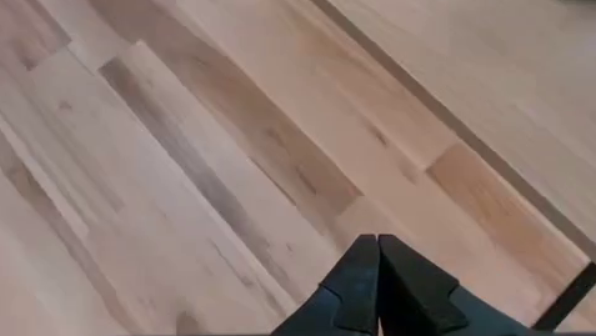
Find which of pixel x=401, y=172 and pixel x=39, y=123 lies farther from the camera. Pixel x=39, y=123
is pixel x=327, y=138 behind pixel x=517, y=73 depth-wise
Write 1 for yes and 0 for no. 1
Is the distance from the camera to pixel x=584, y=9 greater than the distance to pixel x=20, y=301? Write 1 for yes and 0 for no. 0
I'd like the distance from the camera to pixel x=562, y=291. 25.6 cm
